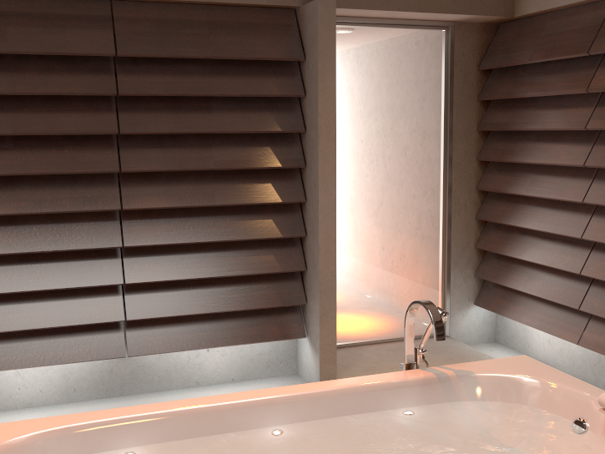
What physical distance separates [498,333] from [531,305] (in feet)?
1.94

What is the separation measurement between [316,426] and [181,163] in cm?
185

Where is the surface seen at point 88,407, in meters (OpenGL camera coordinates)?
(-1.10, -0.93, -3.81)

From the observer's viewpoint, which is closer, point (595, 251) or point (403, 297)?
point (595, 251)

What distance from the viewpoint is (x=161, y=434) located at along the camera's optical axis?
222cm

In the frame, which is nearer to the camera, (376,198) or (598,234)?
(598,234)

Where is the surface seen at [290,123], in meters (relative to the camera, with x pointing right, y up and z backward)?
(-0.06, 0.55, -3.95)

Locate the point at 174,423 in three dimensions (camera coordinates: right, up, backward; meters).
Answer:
(-0.39, -0.59, -2.24)

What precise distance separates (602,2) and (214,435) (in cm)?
301

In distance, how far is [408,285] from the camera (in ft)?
15.5

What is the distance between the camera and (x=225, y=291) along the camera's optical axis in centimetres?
398

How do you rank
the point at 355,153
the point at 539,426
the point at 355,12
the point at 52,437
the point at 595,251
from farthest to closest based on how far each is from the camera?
the point at 355,153 > the point at 355,12 > the point at 595,251 > the point at 539,426 > the point at 52,437

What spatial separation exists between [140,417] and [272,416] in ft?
1.34

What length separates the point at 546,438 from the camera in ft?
7.33

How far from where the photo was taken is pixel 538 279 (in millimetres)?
4287

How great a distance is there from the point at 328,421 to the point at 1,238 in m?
2.00

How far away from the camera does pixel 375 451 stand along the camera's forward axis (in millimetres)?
2153

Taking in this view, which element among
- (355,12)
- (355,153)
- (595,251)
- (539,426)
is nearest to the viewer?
(539,426)

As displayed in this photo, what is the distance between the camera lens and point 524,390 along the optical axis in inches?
99.2

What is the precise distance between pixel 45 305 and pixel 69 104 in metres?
1.00

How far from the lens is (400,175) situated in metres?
4.60

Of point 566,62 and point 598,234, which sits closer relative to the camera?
point 598,234

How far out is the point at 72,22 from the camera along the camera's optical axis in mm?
3576
